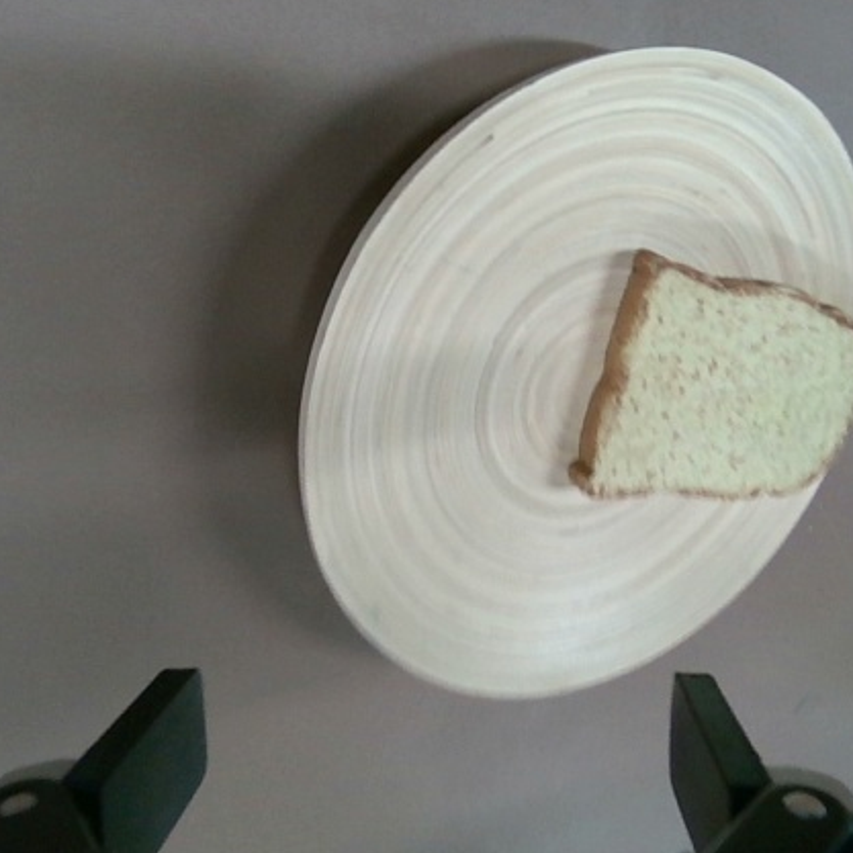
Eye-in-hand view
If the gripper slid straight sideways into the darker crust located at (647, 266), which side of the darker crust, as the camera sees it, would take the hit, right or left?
Left.
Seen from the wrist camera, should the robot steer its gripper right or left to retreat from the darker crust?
Left.
